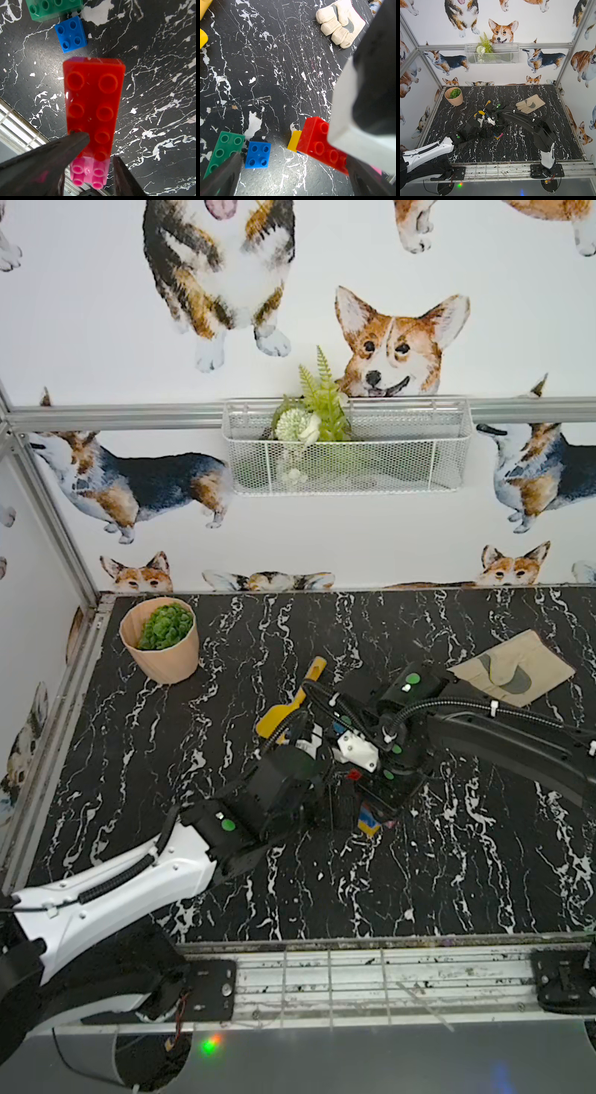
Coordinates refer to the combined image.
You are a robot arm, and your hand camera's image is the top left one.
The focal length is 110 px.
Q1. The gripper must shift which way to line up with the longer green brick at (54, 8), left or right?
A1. Left

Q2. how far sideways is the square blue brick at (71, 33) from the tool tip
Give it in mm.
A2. Left by 24 mm

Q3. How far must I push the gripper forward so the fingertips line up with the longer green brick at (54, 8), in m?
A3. About 0.095 m

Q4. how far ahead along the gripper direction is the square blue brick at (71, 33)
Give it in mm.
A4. About 94 mm

